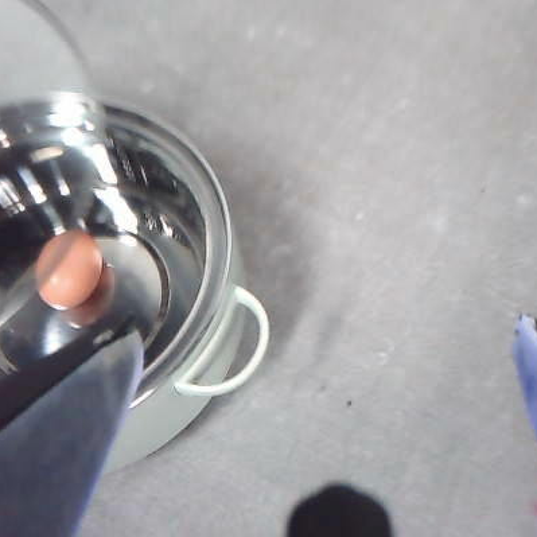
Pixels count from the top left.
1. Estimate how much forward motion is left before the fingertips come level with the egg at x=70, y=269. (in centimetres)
approx. 26 cm
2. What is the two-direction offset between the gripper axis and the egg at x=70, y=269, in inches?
left 7 in, then down 5 in
